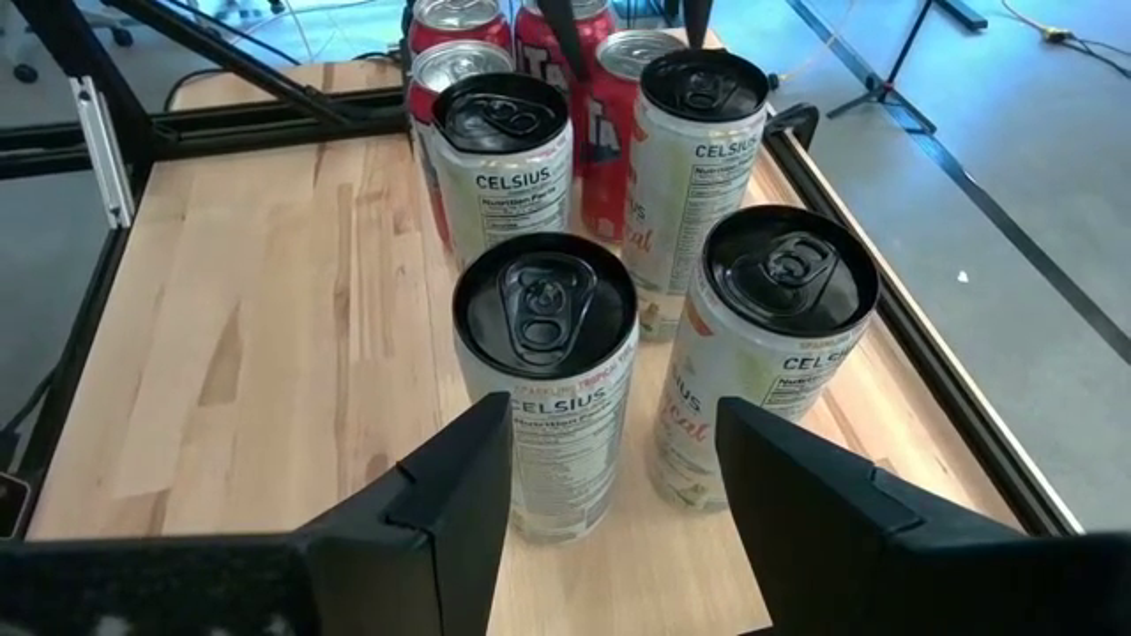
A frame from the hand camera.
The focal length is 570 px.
I'm curious how wide the black lid at 543,302 is. [centimetres] It's about 5.4 cm across.
Tell me: the silver canned beverage at 500,149 or the black lid at 543,302, which is nearer the camera? That's the black lid.
